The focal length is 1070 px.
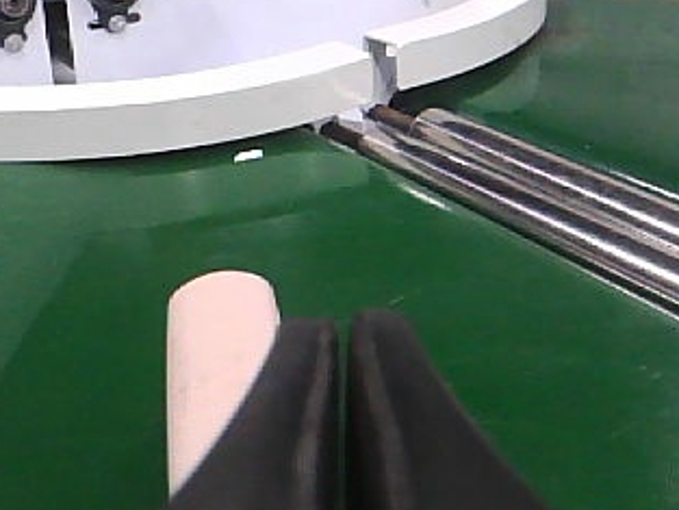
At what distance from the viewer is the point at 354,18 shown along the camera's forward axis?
1.104 metres

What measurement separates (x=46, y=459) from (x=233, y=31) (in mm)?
815

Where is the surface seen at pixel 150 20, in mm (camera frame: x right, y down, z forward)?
(-204, -253, 1138)

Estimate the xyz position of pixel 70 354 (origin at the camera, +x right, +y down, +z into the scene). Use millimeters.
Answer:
(-111, 41, 454)

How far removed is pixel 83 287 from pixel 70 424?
10.2cm

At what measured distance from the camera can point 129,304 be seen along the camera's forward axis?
489 millimetres

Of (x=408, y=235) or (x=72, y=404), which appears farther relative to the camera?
(x=408, y=235)

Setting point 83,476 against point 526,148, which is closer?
point 83,476

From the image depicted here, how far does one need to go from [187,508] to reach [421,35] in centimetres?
64.1

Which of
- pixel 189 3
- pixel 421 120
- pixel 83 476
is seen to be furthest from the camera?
pixel 189 3

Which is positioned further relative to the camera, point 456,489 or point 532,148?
point 532,148

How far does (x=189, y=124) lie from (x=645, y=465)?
337mm

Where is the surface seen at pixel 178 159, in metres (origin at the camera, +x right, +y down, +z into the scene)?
(-0.094, -0.056, 0.626)

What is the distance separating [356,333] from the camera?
113 millimetres

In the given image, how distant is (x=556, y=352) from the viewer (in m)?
0.447

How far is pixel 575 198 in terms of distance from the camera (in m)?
0.574

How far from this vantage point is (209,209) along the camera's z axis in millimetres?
568

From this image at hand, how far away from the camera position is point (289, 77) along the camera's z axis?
2.097 ft

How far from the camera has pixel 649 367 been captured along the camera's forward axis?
436 millimetres

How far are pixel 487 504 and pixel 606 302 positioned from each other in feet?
1.354

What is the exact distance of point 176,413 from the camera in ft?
1.092

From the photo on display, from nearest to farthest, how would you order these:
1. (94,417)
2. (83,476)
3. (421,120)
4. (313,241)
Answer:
1. (83,476)
2. (94,417)
3. (313,241)
4. (421,120)

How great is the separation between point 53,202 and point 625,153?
1.077ft
